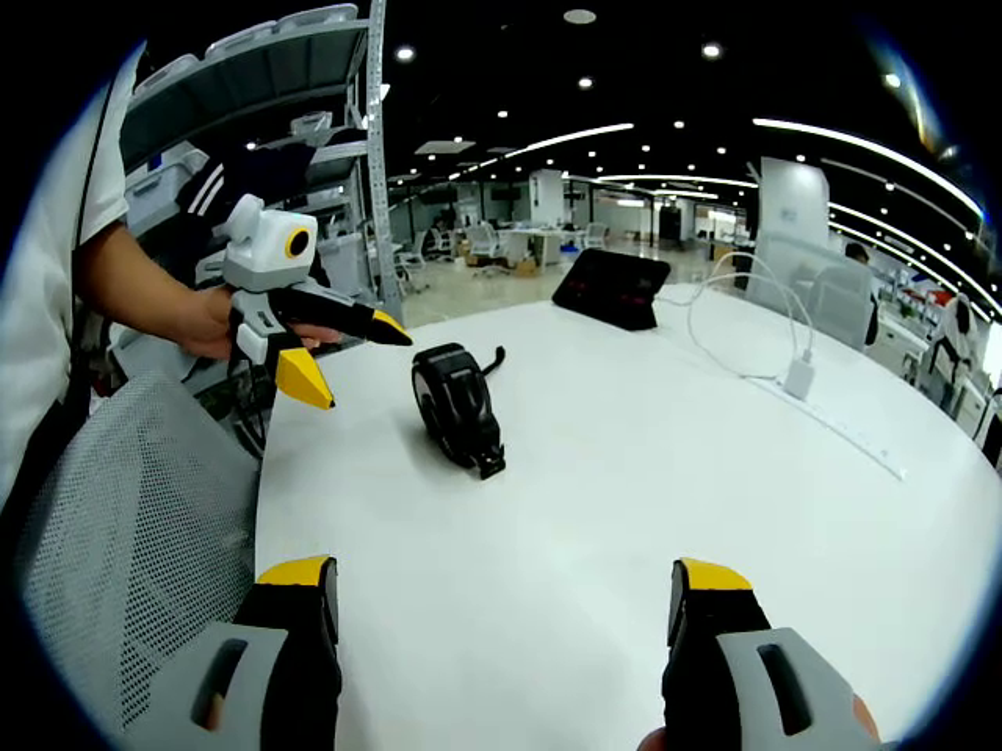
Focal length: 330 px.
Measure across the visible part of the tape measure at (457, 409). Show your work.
Real size: about 10.0 cm
Endpoints: (456, 343), (458, 465)
Apparent size = sqrt((458 - 456)^2 + (465 - 343)^2) = 122 px
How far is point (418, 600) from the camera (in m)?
0.163
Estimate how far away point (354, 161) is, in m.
0.840
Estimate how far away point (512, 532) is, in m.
0.206
